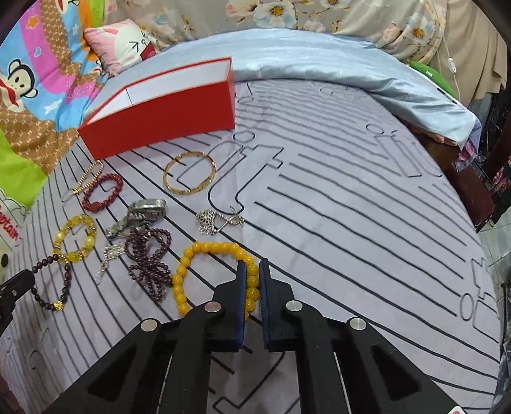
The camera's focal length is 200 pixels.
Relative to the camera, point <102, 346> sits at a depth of 3.8 in.
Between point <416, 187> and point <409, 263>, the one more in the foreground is point <409, 263>.
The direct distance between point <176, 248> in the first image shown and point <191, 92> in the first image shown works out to 6.6 in.
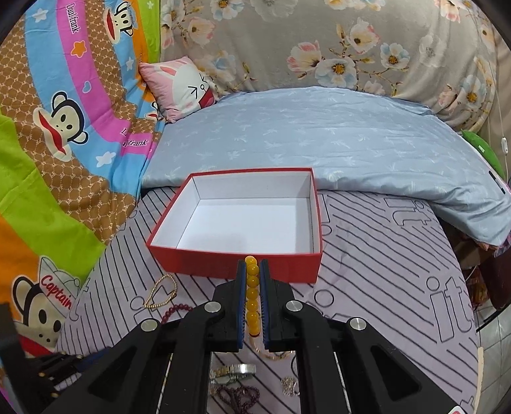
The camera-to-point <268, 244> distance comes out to 12.2 in.
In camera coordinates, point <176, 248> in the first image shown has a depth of 5.9 in.
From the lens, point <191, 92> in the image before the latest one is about 7.8 in away.
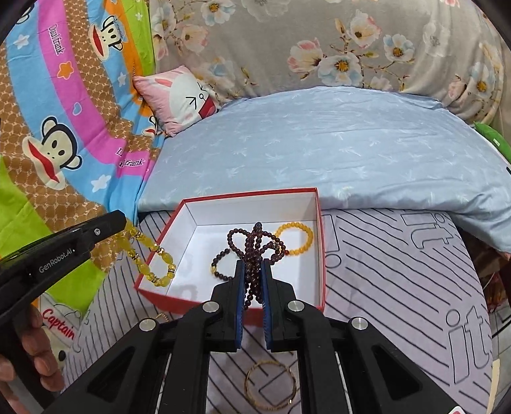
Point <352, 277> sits 9.2 in from the camera.
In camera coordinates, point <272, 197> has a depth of 12.5 in.
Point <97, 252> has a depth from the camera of 14.8 in.
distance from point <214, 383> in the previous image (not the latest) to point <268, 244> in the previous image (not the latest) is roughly 8.3 in
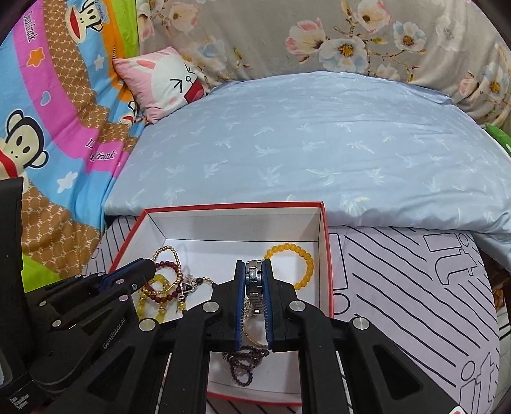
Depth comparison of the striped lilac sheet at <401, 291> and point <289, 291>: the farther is the striped lilac sheet at <401, 291>.
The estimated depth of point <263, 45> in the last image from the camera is 27.4 in.
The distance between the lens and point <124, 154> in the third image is 22.0 in.
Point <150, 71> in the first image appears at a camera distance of 18.2 in.
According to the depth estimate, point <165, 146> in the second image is 23.6 in from the camera.
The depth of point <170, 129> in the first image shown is 9.1 in.
